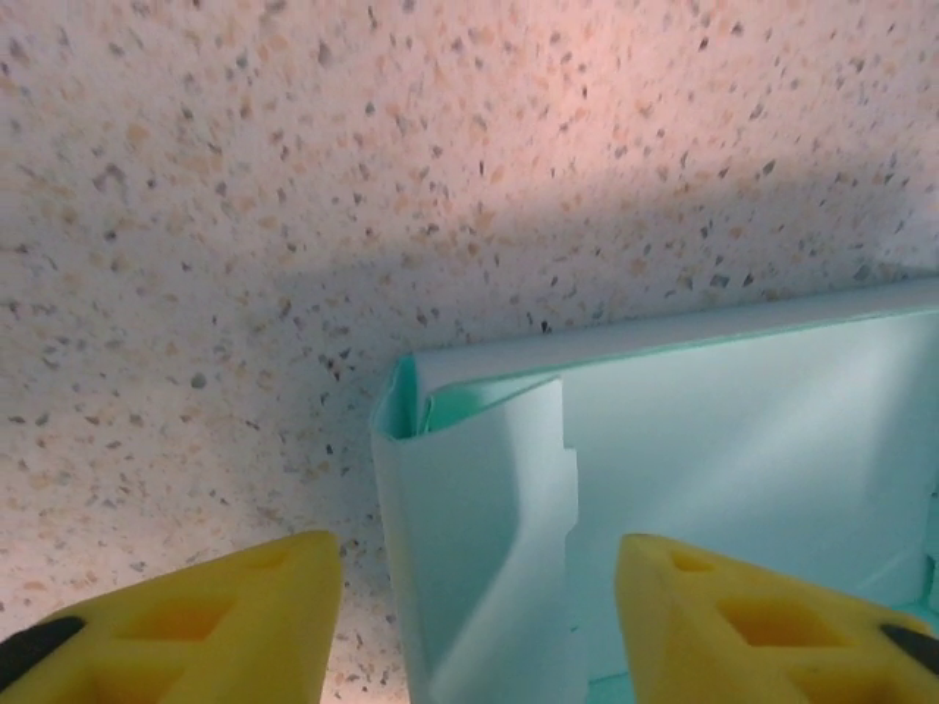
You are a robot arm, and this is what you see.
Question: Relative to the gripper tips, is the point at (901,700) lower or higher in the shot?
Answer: lower

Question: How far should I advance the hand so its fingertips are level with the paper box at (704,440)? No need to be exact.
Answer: 0.05 metres

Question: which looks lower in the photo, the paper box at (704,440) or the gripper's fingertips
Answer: the gripper's fingertips

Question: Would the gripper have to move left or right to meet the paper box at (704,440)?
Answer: right

